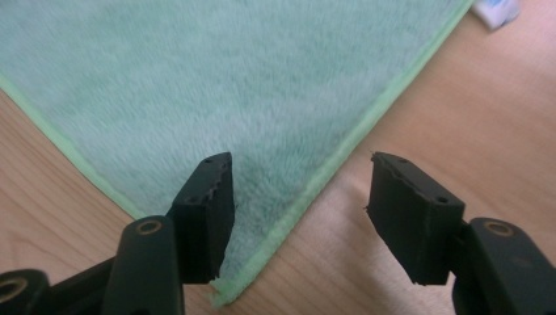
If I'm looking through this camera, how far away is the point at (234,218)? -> 11.8 centimetres
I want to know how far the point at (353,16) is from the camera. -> 15.9 centimetres
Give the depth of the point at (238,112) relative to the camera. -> 14.0 centimetres
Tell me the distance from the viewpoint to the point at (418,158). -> 12.6 centimetres
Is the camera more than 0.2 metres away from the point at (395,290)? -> no
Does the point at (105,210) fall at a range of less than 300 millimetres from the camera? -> yes
